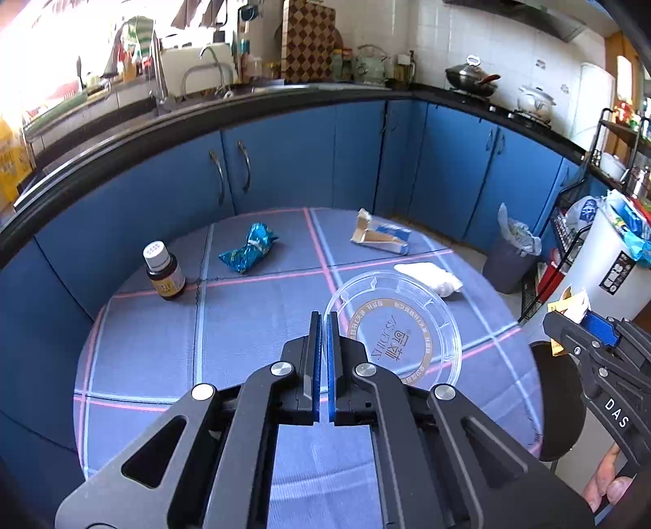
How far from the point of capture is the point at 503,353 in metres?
0.231

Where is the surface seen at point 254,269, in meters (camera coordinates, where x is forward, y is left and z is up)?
(0.326, 0.093, -0.010)

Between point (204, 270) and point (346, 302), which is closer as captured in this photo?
point (346, 302)

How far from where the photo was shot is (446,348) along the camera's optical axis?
13.8 cm

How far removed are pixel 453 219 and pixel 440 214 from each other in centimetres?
8.3

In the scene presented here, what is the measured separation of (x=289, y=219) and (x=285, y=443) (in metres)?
0.330

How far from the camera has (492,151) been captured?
0.944 m

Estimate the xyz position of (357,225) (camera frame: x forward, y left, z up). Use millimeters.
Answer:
(379, -49, 56)

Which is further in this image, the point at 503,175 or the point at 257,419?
the point at 503,175

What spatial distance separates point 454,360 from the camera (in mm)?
132

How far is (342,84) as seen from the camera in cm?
84.2

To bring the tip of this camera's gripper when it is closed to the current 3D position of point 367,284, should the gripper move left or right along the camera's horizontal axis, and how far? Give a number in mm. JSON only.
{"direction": "right", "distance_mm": 27}

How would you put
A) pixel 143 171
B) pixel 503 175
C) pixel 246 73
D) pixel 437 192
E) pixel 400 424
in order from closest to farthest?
pixel 400 424 < pixel 143 171 < pixel 246 73 < pixel 503 175 < pixel 437 192

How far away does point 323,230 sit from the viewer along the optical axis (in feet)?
1.283

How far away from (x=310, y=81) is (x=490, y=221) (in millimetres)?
1166

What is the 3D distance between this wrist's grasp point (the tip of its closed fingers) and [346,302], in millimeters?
23

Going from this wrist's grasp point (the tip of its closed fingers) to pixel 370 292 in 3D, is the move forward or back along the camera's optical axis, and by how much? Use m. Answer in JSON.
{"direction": "forward", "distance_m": 0.023}

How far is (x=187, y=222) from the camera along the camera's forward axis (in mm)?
411

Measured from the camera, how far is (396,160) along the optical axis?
3.833 feet

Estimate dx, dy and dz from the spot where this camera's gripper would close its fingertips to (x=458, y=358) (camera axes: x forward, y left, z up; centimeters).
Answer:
(0.2, -8.3, -2.5)

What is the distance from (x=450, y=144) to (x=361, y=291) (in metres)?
1.257

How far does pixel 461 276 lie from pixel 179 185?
47.2cm

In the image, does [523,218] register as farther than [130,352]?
Yes

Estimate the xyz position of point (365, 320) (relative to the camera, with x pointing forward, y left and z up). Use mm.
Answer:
(143, -24, -34)

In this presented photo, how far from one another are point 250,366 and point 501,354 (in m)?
0.285

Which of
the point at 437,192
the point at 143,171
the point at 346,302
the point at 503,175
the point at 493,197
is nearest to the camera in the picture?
the point at 346,302

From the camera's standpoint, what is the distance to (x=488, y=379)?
0.211 meters
